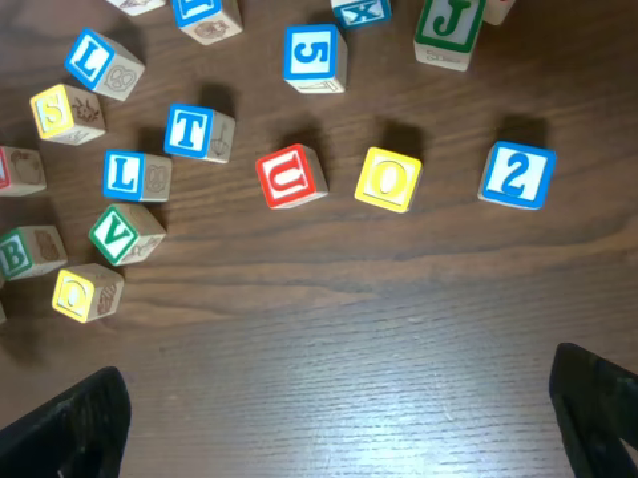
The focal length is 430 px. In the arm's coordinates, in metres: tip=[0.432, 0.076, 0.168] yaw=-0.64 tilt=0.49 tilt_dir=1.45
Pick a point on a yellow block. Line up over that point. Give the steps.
Yellow block: at (390, 174)
Going straight down, the gripper lands at: (398, 291)
Gap right in the image ≈ -0.002 m
Gap up in the image ≈ 0.067 m
Image right, in the arm's axes = (cos(yaw), sin(yaw)) = (cos(-0.64), sin(-0.64)) = (0.802, -0.597)
Image up, in the arm's axes = (-sin(yaw), cos(yaw)) = (0.597, 0.802)
Move = gap right · image right + gap up · image up = -0.002 · (0.802, -0.597) + 0.067 · (0.597, 0.802) = (0.038, 0.055) m
Goal = tip + move = (0.432, 0.076) + (0.038, 0.055) = (0.470, 0.131) m
Distance to move = √(0.038² + 0.055²) = 0.067 m
Lined up already (within 0.02 m)? 0.067 ≥ 0.02, so no
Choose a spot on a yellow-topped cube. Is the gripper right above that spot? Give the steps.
Yellow-topped cube: at (88, 286)
Going straight down, the gripper lands at: (398, 291)
Gap right in the image ≈ -0.202 m
Gap up in the image ≈ -0.001 m
Image right, in the arm's axes = (cos(yaw), sin(yaw)) = (cos(-0.64), sin(-0.64)) = (0.802, -0.597)
Image up, in the arm's axes = (-sin(yaw), cos(yaw)) = (0.597, 0.802)
Move = gap right · image right + gap up · image up = -0.202 · (0.802, -0.597) + (-0.001) · (0.597, 0.802) = (-0.163, 0.120) m
Goal = tip + move = (0.432, 0.076) + (-0.163, 0.120) = (0.269, 0.196) m
Distance to move = √((-0.163)² + 0.120²) = 0.202 m
Lined up (within 0.02 m)? 0.202 ≥ 0.02, so no
